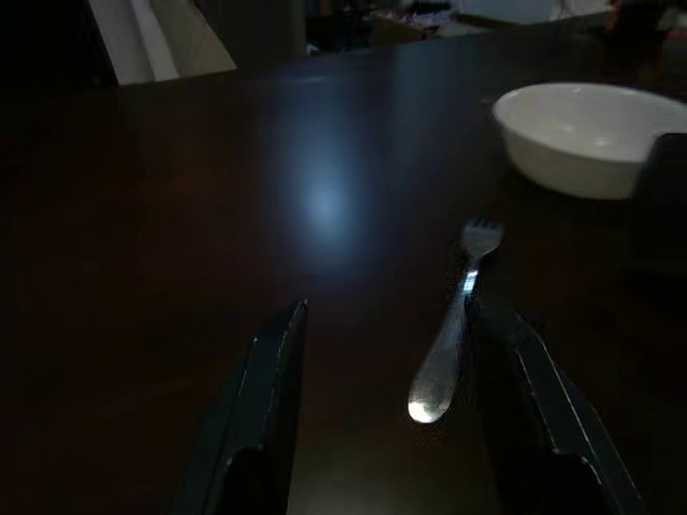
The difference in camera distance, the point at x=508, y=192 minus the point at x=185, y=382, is 11.6 cm.
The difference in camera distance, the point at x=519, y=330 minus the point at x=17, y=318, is -16.1 cm.
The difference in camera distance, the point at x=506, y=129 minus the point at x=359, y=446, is 12.9 cm.
